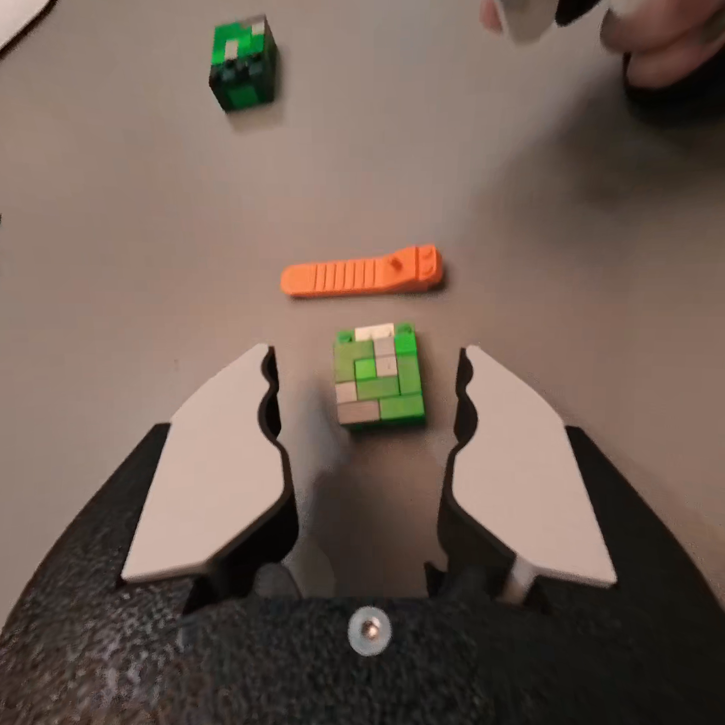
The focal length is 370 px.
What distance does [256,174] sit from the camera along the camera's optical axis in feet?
0.680

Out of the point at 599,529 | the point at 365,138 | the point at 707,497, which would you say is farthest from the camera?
the point at 365,138

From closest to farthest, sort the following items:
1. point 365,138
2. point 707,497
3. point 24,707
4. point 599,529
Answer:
point 24,707 → point 599,529 → point 707,497 → point 365,138

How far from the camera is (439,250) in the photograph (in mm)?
169

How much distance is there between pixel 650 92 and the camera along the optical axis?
152mm

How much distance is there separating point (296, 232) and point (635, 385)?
0.531 ft

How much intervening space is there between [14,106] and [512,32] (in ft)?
1.131

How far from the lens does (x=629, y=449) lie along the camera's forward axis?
0.422ft

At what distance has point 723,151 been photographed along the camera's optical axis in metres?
0.157

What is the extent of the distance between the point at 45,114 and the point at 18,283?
0.137 metres

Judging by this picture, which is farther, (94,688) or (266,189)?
(266,189)

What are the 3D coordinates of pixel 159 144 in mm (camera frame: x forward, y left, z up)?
(231, 124, 133)

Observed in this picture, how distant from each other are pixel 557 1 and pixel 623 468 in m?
0.162

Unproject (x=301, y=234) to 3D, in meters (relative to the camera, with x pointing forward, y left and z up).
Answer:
(0.188, 0.031, 0.064)

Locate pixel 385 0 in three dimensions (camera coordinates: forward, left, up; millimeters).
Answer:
(231, -14, 219)

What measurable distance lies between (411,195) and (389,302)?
0.057m

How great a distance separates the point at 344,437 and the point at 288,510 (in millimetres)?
80

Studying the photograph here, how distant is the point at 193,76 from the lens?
245 millimetres

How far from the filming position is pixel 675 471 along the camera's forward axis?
0.124 m

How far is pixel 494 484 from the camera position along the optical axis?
74mm

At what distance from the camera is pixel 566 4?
13.3 centimetres

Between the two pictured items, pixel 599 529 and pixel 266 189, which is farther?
pixel 266 189
